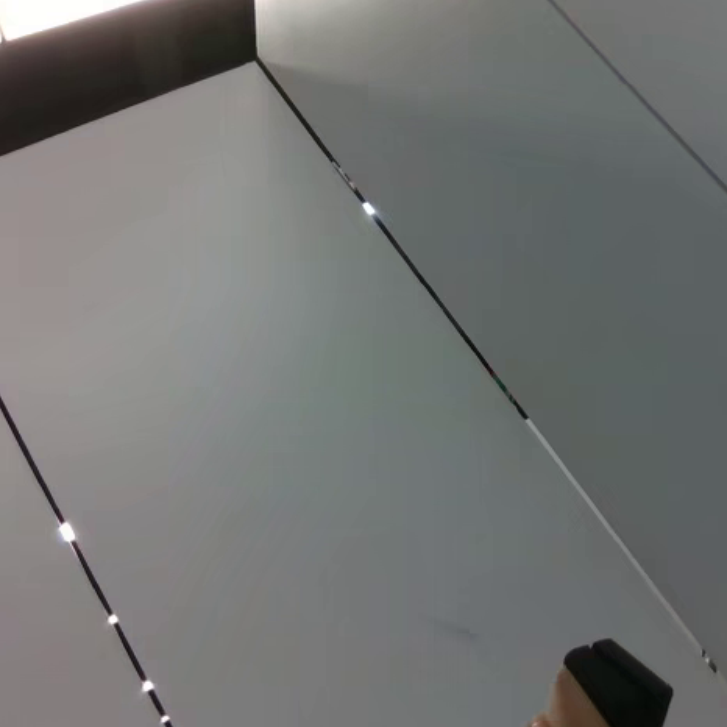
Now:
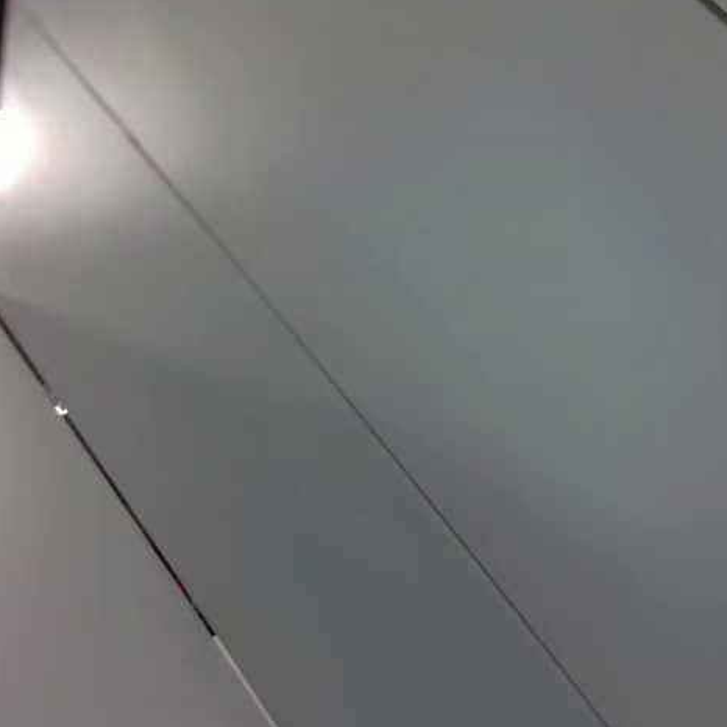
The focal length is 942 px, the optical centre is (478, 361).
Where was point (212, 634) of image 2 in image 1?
[525, 417]
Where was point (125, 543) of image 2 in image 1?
[428, 326]
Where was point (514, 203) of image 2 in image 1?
out of view
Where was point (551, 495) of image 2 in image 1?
out of view
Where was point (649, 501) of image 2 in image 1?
out of view
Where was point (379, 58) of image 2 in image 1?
out of view
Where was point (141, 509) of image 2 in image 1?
[440, 289]
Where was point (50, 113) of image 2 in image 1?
out of view
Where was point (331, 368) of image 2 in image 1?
[644, 90]
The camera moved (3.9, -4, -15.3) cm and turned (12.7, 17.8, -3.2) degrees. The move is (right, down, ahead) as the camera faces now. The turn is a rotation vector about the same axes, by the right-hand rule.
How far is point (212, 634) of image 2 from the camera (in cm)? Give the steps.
In image 1: (525, 417)
Lens distortion: small
Corrected for the turn = (525, 417) rotated by (-12.7, -17.8, 3.2) degrees = (212, 635)
Shift in y = 635 - 634 = 1 px, too small to triangulate
Depth by eye ≈ 102.8 cm
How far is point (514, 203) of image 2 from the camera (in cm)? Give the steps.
In image 1: out of view, so can't triangulate
Depth by eye ≈ 60.9 cm
